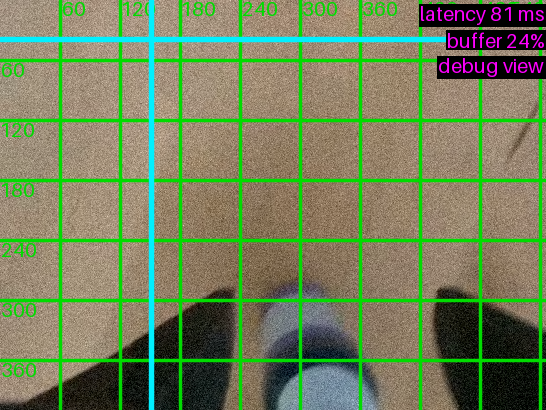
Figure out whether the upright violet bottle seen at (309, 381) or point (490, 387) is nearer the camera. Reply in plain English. Point (490, 387) is closer.
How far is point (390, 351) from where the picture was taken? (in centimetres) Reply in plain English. About 21.7 centimetres.
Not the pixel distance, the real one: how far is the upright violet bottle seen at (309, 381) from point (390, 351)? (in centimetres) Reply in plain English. About 10.7 centimetres, straight-line.
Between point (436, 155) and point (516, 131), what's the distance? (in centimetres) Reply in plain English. Just about 4.0 centimetres.
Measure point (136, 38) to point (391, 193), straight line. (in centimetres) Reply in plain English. Best guess: 12.9 centimetres.
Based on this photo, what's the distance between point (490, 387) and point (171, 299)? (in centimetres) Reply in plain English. I'd say 15.5 centimetres.
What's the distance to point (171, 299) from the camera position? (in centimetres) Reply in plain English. That's 20.7 centimetres.
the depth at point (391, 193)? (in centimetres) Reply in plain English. It's about 21.3 centimetres away.
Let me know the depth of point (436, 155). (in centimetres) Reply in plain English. It's roughly 21.4 centimetres from the lens.
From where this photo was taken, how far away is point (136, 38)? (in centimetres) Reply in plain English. Close to 20.0 centimetres.
